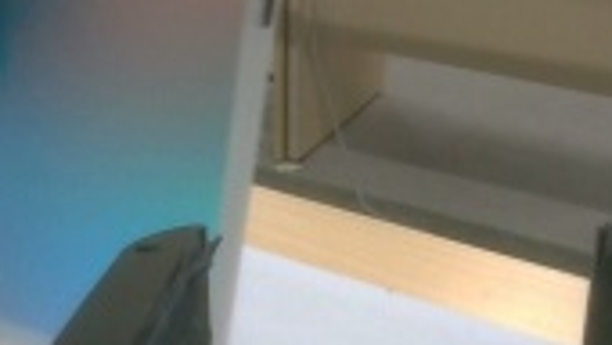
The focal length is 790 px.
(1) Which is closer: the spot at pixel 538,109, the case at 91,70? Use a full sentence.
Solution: Looking at the spot at pixel 538,109 and the case at 91,70, what sits nearer the lens is the case at 91,70.
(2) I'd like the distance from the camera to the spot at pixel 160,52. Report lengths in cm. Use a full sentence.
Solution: The spot at pixel 160,52 is at a depth of 15.7 centimetres.
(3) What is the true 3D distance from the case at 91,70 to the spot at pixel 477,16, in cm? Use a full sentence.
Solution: Between the case at 91,70 and the spot at pixel 477,16, the distance is 157.0 centimetres.
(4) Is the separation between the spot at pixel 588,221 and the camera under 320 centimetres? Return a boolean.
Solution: True
